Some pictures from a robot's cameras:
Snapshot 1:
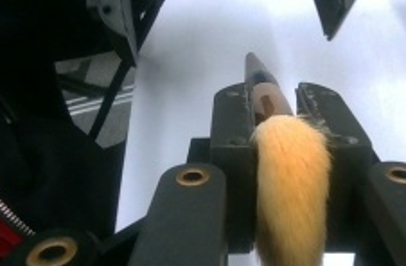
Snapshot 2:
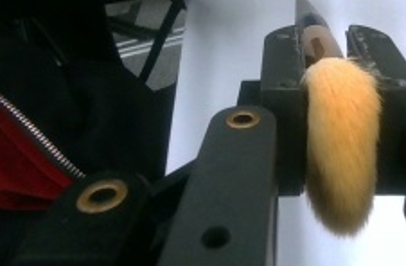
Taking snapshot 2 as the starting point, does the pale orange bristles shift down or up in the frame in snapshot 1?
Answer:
down
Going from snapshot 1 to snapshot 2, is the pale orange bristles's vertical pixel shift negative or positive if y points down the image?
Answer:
negative
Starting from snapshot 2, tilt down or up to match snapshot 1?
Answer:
up
